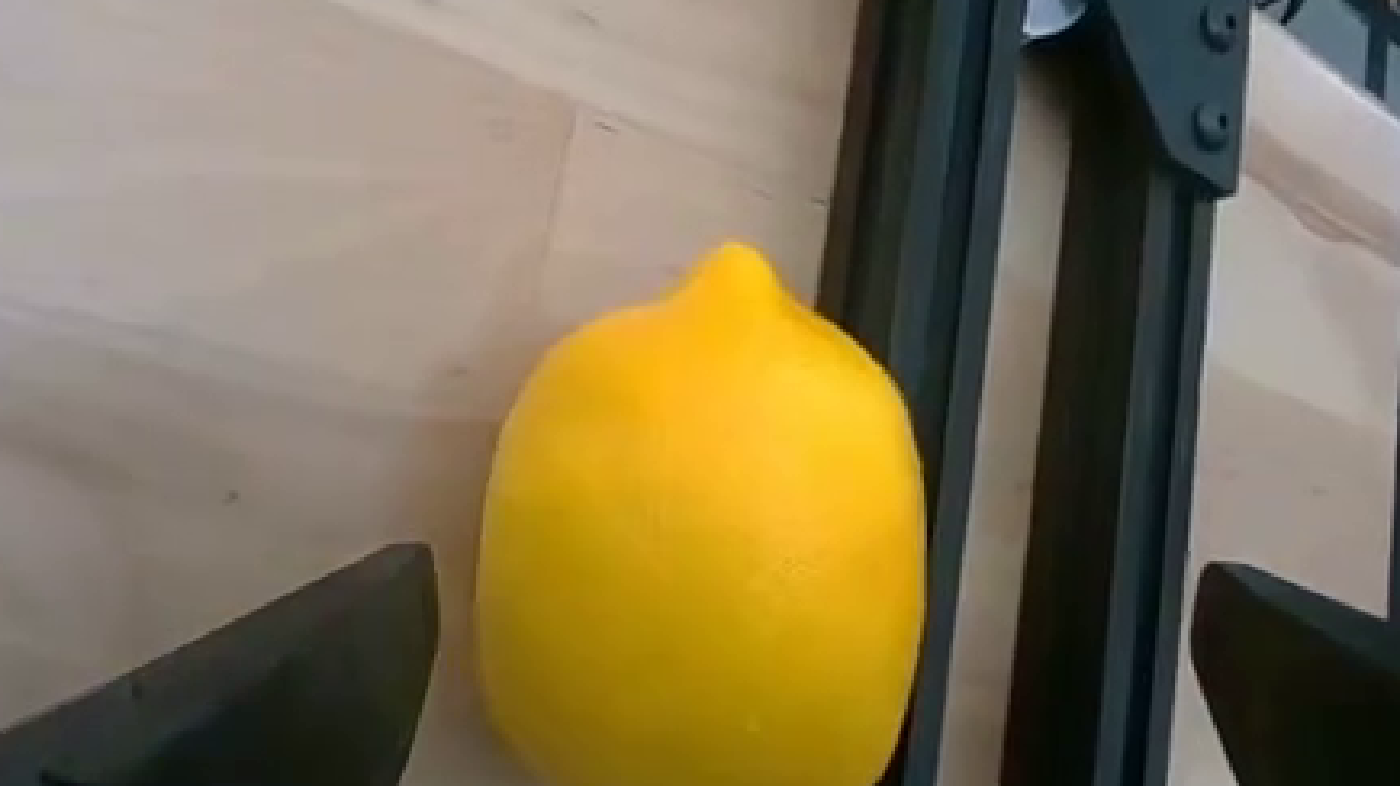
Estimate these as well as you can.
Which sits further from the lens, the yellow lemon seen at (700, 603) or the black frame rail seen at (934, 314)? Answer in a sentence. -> Checking the black frame rail seen at (934, 314) against the yellow lemon seen at (700, 603), the farther from the camera turns out to be the black frame rail.
